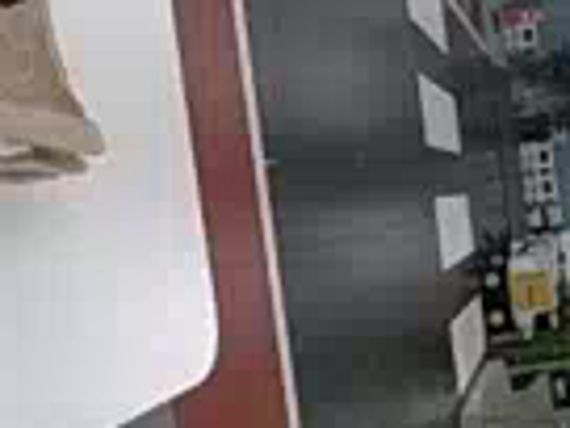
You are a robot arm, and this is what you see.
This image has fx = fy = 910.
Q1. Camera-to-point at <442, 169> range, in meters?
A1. 7.35 metres.

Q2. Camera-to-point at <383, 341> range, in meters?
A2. 4.74 metres.

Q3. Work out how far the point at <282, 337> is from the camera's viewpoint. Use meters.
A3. 3.33 metres.

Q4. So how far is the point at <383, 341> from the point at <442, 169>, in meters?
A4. 2.91 metres.

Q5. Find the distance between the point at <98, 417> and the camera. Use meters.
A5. 0.45 metres.

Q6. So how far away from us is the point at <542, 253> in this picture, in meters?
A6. 9.40 metres.

